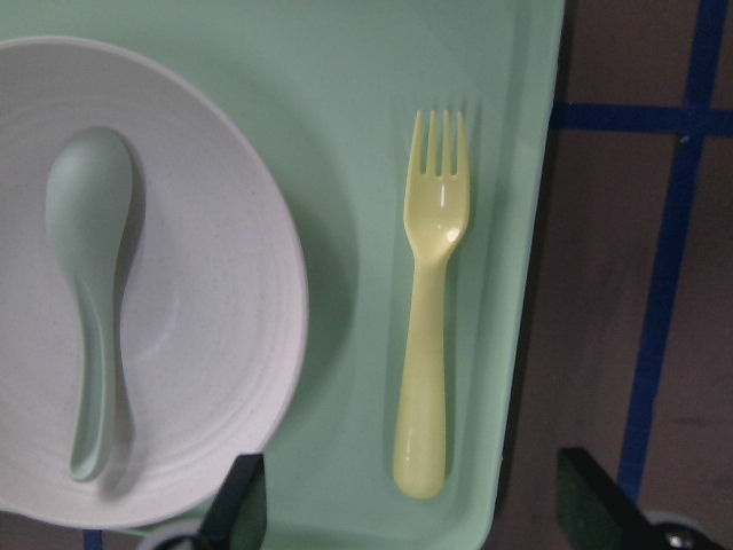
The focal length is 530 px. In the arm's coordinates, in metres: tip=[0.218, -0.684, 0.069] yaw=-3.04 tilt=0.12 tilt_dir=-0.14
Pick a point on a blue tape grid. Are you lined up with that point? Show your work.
Blue tape grid: pixel (693, 120)
Spot straight below the gripper: (415, 404)
Gap right in the image: about 0.106 m
Gap up in the image: about 0.110 m
Image right, in the arm's axes = (cos(yaw), sin(yaw)) = (cos(-3.04), sin(-3.04)) = (-0.995, -0.101)
Image up, in the arm's axes = (-sin(yaw), cos(yaw)) = (0.101, -0.995)
Move = gap right * image right + gap up * image up = 0.106 * (-0.995, -0.101) + 0.110 * (0.101, -0.995) = (-0.094, -0.120) m
New position = tip + move = (0.218, -0.684) + (-0.094, -0.120) = (0.124, -0.804) m
Distance to move = sqrt((-0.094)^2 + (-0.120)^2) = 0.152 m
Lined up (within 0.02 m)? 0.152 >= 0.02, so no
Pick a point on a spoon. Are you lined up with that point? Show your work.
Spoon: pixel (89, 177)
Spot straight below the gripper: (415, 404)
Gap right in the image: about -0.127 m
Gap up in the image: about 0.095 m
Image right, in the arm's axes = (cos(yaw), sin(yaw)) = (cos(-3.04), sin(-3.04)) = (-0.995, -0.101)
Image up, in the arm's axes = (-sin(yaw), cos(yaw)) = (0.101, -0.995)
Move = gap right * image right + gap up * image up = -0.127 * (-0.995, -0.101) + 0.095 * (0.101, -0.995) = (0.136, -0.082) m
New position = tip + move = (0.218, -0.684) + (0.136, -0.082) = (0.354, -0.766) m
Distance to move = sqrt(0.136^2 + (-0.082)^2) = 0.159 m
Lined up (within 0.02 m)? 0.159 >= 0.02, so no
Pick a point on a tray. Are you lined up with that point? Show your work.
Tray: pixel (324, 80)
Spot straight below the gripper: (415, 404)
Gap right in the image: about -0.034 m
Gap up in the image: about 0.132 m
Image right, in the arm's axes = (cos(yaw), sin(yaw)) = (cos(-3.04), sin(-3.04)) = (-0.995, -0.101)
Image up, in the arm's axes = (-sin(yaw), cos(yaw)) = (0.101, -0.995)
Move = gap right * image right + gap up * image up = -0.034 * (-0.995, -0.101) + 0.132 * (0.101, -0.995) = (0.047, -0.128) m
New position = tip + move = (0.218, -0.684) + (0.047, -0.128) = (0.265, -0.812) m
Distance to move = sqrt(0.047^2 + (-0.128)^2) = 0.136 m
Lined up (within 0.02 m)? 0.136 >= 0.02, so no
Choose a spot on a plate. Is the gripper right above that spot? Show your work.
Plate: pixel (212, 292)
Spot straight below the gripper: (415, 404)
Gap right in the image: about -0.085 m
Gap up in the image: about 0.047 m
Image right, in the arm's axes = (cos(yaw), sin(yaw)) = (cos(-3.04), sin(-3.04)) = (-0.995, -0.101)
Image up, in the arm's axes = (-sin(yaw), cos(yaw)) = (0.101, -0.995)
Move = gap right * image right + gap up * image up = -0.085 * (-0.995, -0.101) + 0.047 * (0.101, -0.995) = (0.089, -0.038) m
New position = tip + move = (0.218, -0.684) + (0.089, -0.038) = (0.307, -0.722) m
Distance to move = sqrt(0.089^2 + (-0.038)^2) = 0.097 m
Lined up (within 0.02 m)? 0.097 >= 0.02, so no
